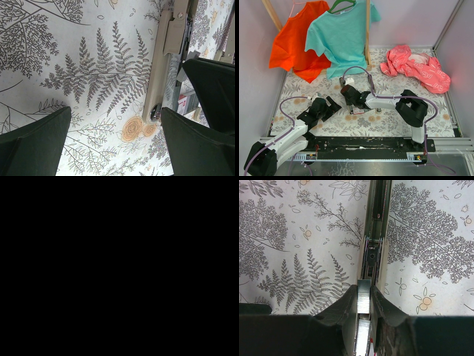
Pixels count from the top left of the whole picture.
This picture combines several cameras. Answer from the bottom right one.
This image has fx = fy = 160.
| depth at the staple strip at (364, 295) | 148 millimeters |
| closer one (pixel (241, 303), the stapler at (377, 235)) | The stapler at (377, 235) |
| distance pixel (428, 315) to pixel (261, 323) | 182 millimeters |
| the table at (457, 224) distance from lens | 167 millimeters |
| pixel (407, 337)/pixel (327, 225) farther from lens | Pixel (327, 225) |
| farthest of pixel (261, 323) and pixel (441, 257) | Pixel (441, 257) |
